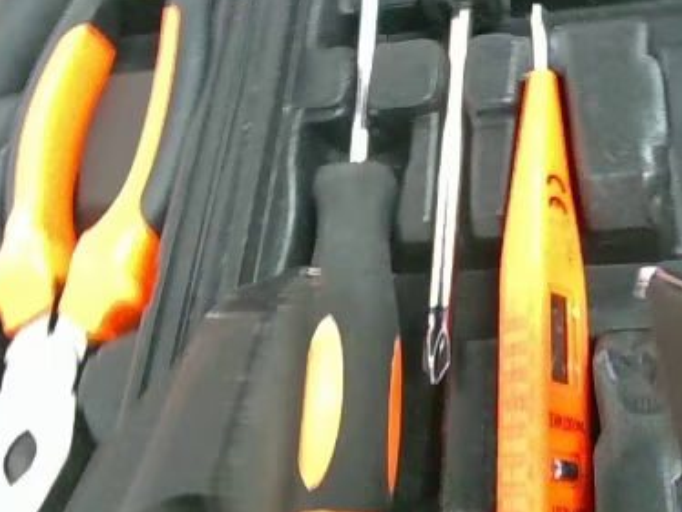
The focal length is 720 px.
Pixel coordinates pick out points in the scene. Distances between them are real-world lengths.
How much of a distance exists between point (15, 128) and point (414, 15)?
0.10 m

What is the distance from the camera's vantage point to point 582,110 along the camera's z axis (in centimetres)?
14.3

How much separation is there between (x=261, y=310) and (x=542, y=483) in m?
0.05

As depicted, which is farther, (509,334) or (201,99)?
(201,99)

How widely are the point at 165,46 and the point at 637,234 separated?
12.1 centimetres

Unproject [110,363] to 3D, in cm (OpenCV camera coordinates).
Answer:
(-4.7, 2.2, 15.4)

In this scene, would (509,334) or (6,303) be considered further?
(6,303)

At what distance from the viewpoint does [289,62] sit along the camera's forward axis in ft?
0.56

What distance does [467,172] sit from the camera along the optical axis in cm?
15.1

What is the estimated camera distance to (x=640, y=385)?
0.387 feet

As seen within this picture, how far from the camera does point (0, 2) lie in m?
0.21

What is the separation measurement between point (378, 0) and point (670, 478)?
128 millimetres

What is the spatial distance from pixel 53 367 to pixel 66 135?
0.06 metres

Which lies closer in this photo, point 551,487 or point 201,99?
point 551,487

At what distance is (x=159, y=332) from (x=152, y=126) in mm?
53

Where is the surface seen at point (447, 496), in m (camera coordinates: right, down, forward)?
(0.019, 0.043, 0.126)

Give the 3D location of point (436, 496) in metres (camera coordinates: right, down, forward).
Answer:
(0.017, 0.044, 0.130)

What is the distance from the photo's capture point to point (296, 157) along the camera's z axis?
0.16m

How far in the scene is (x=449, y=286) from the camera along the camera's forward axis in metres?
0.14

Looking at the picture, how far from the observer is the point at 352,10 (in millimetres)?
181

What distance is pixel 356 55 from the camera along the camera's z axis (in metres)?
0.17
